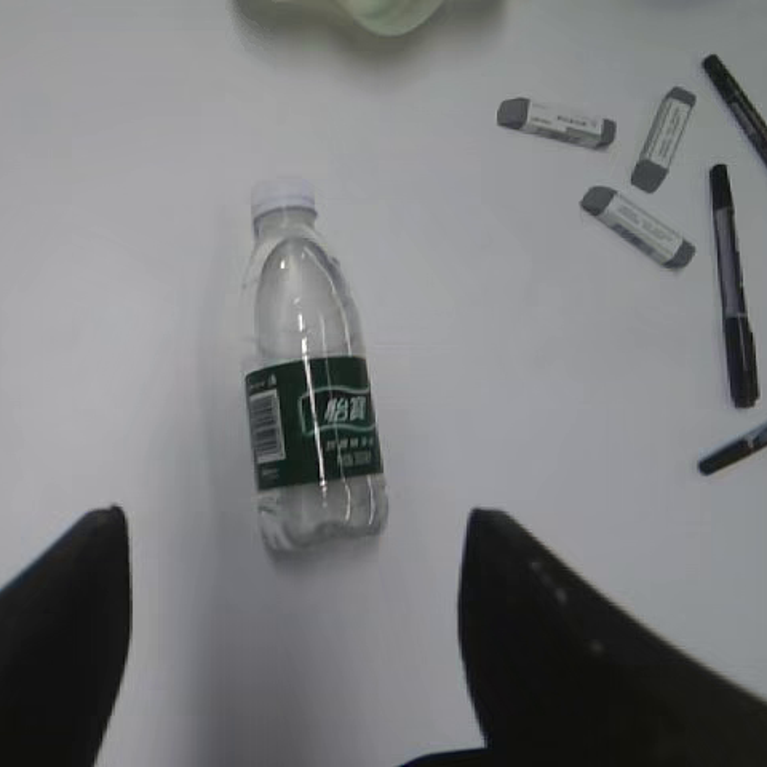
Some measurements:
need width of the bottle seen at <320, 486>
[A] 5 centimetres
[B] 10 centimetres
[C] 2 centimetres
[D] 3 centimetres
A
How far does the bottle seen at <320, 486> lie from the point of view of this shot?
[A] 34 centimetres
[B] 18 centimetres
A
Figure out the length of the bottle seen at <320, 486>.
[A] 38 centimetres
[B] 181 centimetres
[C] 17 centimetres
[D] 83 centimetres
C
